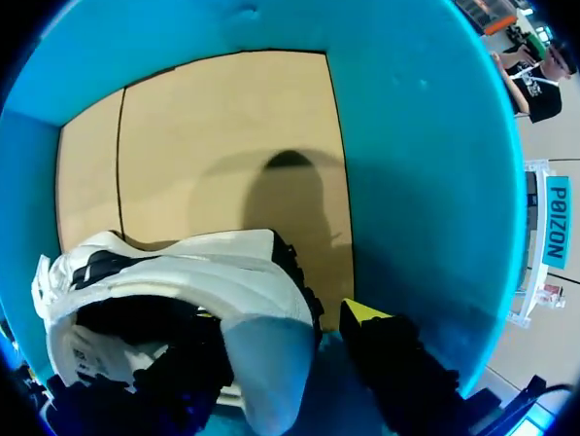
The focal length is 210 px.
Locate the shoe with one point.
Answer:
(167, 278)

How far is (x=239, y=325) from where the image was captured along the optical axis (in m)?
0.065

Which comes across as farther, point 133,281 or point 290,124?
point 290,124

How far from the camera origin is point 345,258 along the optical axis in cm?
16.7

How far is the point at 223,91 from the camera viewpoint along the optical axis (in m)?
0.146

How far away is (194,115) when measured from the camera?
0.145 m

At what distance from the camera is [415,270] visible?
0.087 m

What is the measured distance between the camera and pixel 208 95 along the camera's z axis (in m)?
0.145

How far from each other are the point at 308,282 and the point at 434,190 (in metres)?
0.125

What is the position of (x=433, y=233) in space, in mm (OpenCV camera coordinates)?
(62, 6, 72)

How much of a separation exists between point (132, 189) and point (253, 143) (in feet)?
0.389

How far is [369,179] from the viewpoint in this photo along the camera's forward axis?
125 millimetres

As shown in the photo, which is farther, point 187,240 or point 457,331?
point 187,240

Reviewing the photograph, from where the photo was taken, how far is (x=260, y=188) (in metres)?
0.156

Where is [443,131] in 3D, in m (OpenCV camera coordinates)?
(0.058, -0.034, 0.057)

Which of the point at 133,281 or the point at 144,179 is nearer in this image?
the point at 133,281

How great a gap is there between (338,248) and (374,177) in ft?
0.230

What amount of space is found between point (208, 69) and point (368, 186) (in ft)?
0.569
